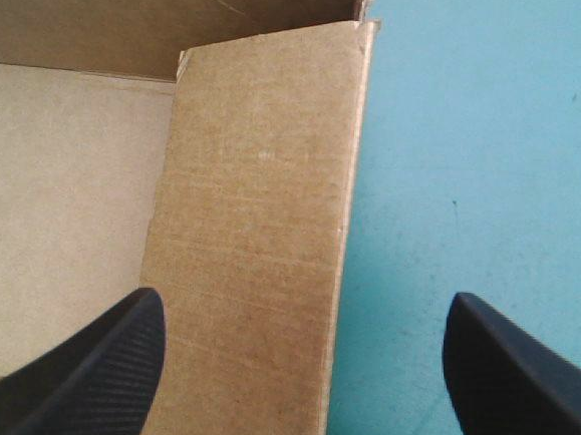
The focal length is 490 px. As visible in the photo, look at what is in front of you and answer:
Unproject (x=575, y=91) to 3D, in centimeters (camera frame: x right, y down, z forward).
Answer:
(15.6, -6.9, 26.9)

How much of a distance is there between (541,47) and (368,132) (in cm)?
10.6

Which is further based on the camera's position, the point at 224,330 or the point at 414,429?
the point at 414,429

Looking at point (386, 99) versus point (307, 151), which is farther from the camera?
point (386, 99)

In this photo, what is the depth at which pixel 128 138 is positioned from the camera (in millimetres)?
288

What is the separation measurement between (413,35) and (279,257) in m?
0.180

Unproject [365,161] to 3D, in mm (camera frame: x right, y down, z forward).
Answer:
(42, -31, 275)

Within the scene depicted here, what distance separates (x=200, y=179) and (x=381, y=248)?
0.402 ft

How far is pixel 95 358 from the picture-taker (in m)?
0.088

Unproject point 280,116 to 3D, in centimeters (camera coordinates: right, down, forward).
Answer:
(-0.3, -3.5, 17.0)

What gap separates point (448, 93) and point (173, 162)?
0.162 metres

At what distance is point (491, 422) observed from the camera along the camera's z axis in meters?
0.098

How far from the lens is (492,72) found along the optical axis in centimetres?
27.3

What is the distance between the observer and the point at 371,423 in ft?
0.871

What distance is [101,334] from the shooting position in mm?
95

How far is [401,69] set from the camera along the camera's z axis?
0.277m

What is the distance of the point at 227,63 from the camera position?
0.188 m

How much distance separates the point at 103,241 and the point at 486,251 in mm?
211

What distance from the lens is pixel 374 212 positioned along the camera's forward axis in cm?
27.3

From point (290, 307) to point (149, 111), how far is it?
0.179m

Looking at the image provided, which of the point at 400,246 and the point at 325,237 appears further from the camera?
the point at 400,246
